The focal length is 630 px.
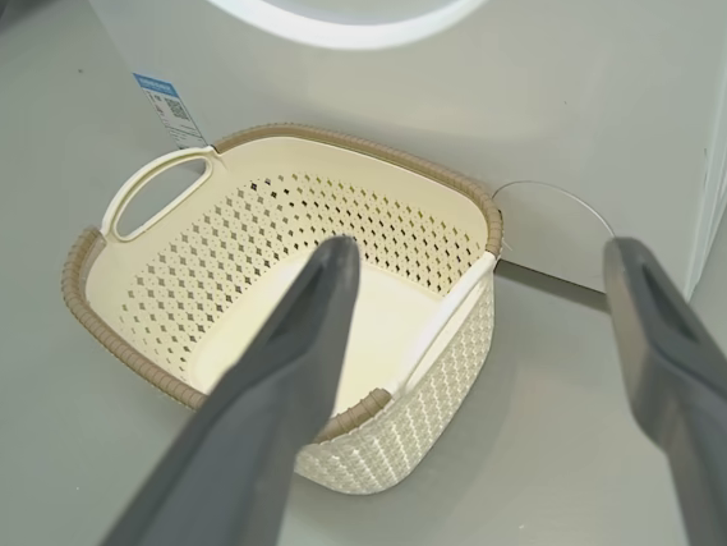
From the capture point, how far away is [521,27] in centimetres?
36.8

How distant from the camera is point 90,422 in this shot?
58.6 centimetres

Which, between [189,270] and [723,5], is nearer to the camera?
[723,5]

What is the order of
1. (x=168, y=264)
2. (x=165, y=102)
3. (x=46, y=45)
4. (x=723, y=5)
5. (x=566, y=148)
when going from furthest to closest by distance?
(x=46, y=45) > (x=165, y=102) > (x=168, y=264) > (x=566, y=148) > (x=723, y=5)

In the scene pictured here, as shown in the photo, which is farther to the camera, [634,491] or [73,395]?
[73,395]

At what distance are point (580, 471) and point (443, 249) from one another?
203 millimetres

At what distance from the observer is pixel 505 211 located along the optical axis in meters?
0.502

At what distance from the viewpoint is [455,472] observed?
0.472 meters

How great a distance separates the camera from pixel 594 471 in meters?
0.444

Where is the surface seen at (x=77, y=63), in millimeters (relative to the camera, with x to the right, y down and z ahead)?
(-452, -337, 1075)

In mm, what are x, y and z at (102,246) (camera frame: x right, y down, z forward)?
(-184, -20, 486)

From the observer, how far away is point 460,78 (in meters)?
0.424

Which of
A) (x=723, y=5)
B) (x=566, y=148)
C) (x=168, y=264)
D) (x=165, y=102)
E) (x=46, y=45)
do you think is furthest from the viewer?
(x=46, y=45)

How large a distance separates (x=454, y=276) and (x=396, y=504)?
186 mm

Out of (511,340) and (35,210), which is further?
(35,210)

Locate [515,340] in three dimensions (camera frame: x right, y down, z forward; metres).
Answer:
(0.131, 0.058, 0.534)

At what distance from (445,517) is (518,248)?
222mm

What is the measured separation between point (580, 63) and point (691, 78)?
65mm

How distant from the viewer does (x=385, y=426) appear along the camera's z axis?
38.3 centimetres

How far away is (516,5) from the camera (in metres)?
0.359

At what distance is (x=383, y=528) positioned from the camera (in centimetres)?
45.9

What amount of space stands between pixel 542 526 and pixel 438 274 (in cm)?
22.1

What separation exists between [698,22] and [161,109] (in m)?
0.537
